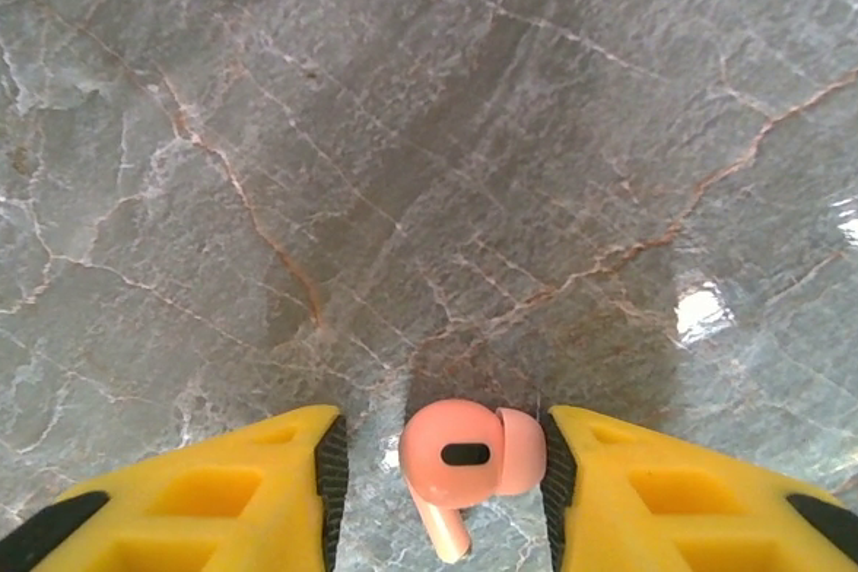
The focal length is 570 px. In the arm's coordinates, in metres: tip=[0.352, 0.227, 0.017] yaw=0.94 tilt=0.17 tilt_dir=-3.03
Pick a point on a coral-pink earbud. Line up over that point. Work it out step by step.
Coral-pink earbud: at (461, 457)
Going straight down, the gripper lands at: (444, 431)
Gap right in the picture ~ 0.004 m
Gap up in the picture ~ 0.007 m (measured in the arm's xy plane; from this camera angle, the point appears below the landing spot)
Picture right, in the arm's axes = (cos(yaw), sin(yaw)) = (cos(0.94), sin(0.94)) = (0.590, 0.808)
Picture up, in the arm's axes = (-sin(yaw), cos(yaw)) = (-0.808, 0.590)
Move = gap right * picture right + gap up * picture up = 0.004 * (0.590, 0.808) + 0.007 * (-0.808, 0.590) = (-0.003, 0.007) m
New position = tip + move = (0.352, 0.227) + (-0.003, 0.007) = (0.349, 0.234) m
Distance to move = sqrt((-0.003)**2 + 0.007**2) = 0.008 m
Already lined up (within 0.02 m)? 0.008 < 0.02, so yes
